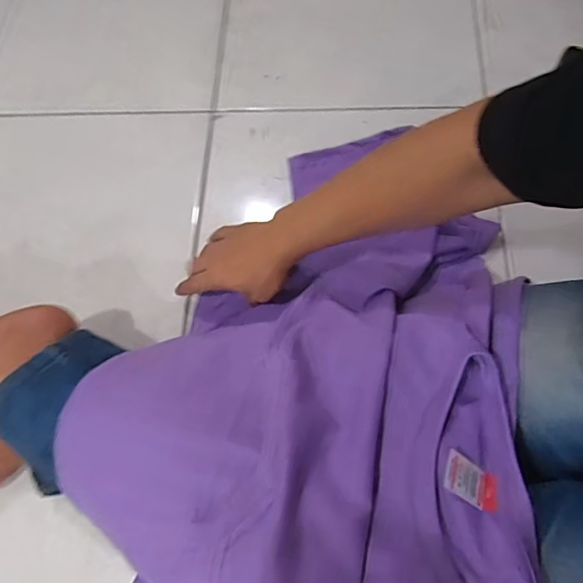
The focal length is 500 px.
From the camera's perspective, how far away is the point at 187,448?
0.439 m

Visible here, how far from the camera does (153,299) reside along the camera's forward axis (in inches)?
25.64

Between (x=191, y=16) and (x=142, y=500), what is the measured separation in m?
0.702

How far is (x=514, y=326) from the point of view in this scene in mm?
421

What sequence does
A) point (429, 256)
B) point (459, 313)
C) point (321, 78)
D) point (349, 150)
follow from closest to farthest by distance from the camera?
point (459, 313), point (429, 256), point (349, 150), point (321, 78)

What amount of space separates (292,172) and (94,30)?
44.7 cm

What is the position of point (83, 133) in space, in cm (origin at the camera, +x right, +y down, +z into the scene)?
(-28.4, -22.2, 73.4)

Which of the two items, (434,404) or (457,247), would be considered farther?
(457,247)

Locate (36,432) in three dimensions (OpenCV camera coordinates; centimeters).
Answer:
(-21.8, 12.2, 47.8)

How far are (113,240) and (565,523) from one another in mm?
593

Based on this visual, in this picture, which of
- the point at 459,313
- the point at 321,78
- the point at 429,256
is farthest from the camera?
the point at 321,78

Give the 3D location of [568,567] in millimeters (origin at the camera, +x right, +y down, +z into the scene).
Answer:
(202, 200, 347)

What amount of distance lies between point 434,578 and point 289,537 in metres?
0.103

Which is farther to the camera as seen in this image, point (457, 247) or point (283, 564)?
point (457, 247)

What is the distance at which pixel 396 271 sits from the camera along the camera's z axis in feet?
1.836

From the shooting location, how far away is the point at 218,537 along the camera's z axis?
376 mm

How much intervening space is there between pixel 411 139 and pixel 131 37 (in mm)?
612

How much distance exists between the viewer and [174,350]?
21.22 inches

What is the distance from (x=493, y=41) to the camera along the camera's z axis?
27.88 inches

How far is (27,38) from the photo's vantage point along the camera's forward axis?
897 mm

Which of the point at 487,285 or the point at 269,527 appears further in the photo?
the point at 487,285

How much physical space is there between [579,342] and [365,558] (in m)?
0.244

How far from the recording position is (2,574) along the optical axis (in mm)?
565
